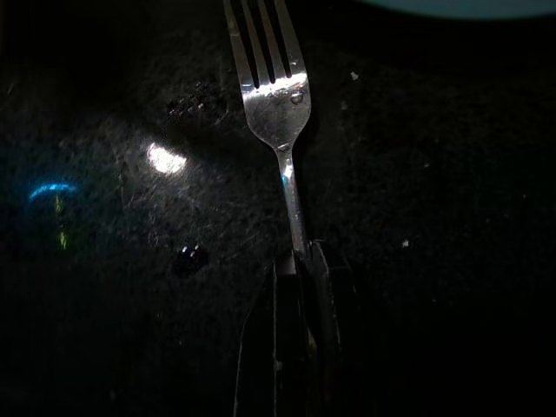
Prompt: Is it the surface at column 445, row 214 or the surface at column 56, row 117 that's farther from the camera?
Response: surface at column 56, row 117

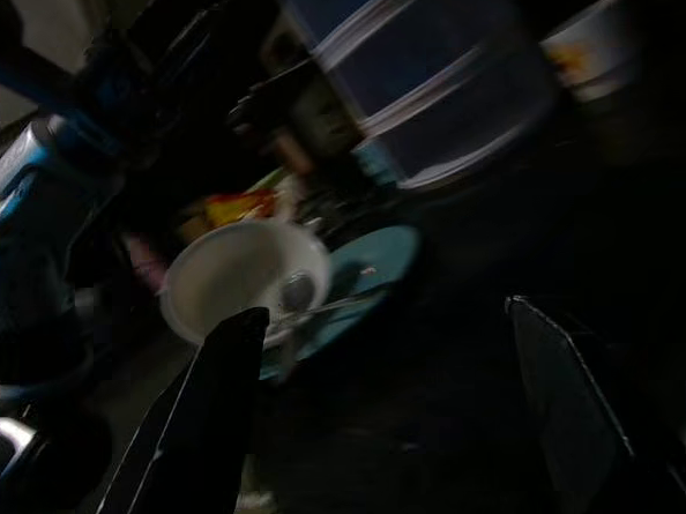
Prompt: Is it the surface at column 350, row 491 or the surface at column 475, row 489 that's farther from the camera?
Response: surface at column 350, row 491

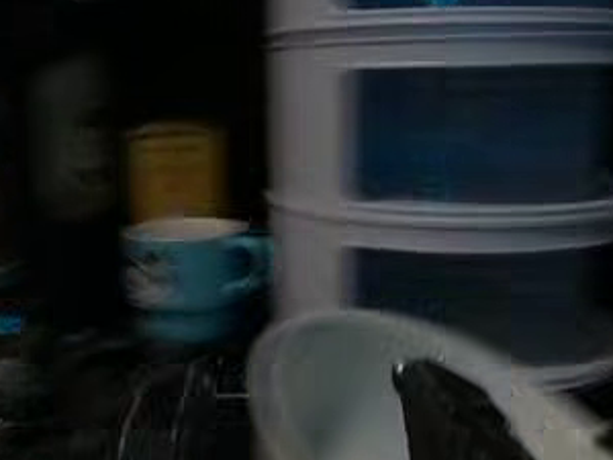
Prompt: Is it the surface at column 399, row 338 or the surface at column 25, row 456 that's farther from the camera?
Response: surface at column 25, row 456

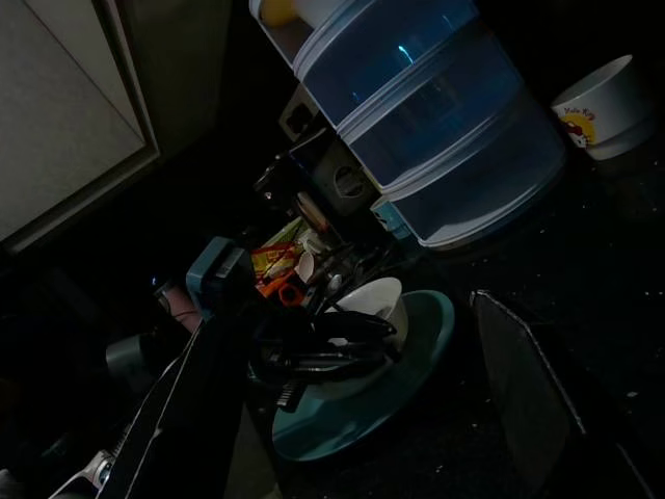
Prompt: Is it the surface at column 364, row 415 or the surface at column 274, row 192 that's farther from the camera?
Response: surface at column 274, row 192

